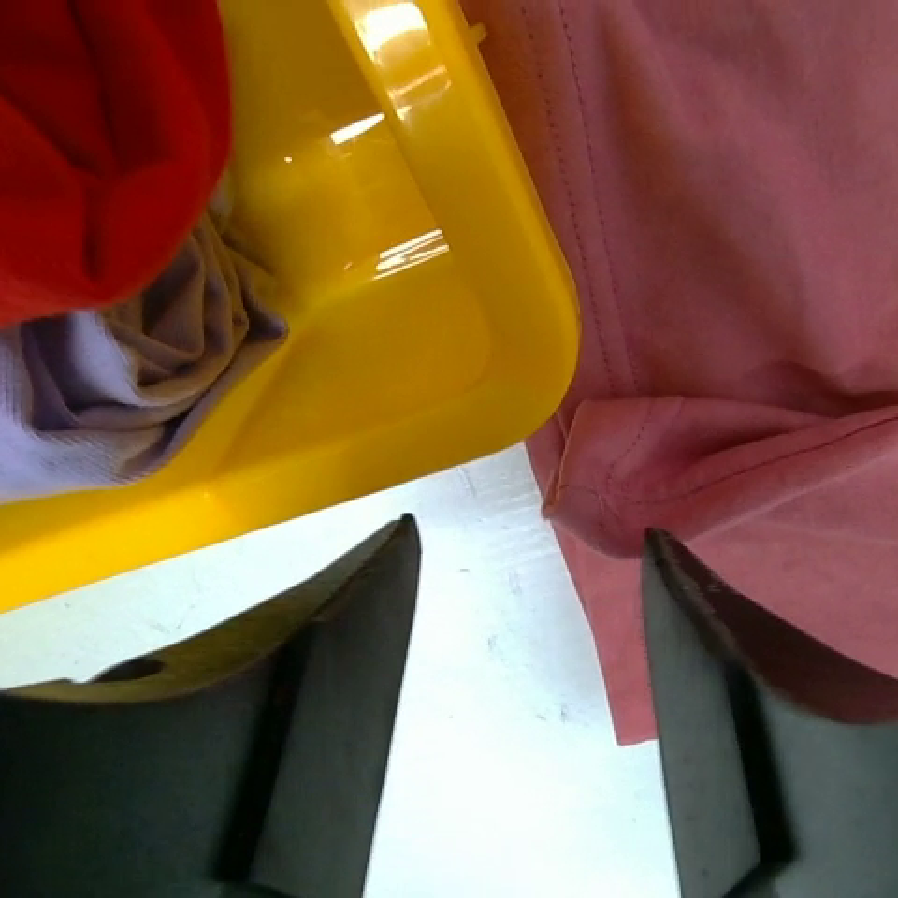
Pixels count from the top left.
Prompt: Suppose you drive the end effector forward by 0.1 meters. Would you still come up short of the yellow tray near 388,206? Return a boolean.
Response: false

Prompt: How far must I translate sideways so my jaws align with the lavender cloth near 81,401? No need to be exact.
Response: Should be 7 centimeters to the left.

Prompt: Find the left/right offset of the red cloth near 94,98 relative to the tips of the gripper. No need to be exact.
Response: From here, 5 centimeters to the left.

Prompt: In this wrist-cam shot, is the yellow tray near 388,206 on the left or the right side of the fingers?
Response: Going by the photo, left.

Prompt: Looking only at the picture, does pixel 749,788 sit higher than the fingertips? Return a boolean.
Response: False.

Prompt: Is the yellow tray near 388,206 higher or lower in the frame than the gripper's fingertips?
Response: In the frame, the yellow tray near 388,206 appears higher than the gripper's fingertips.

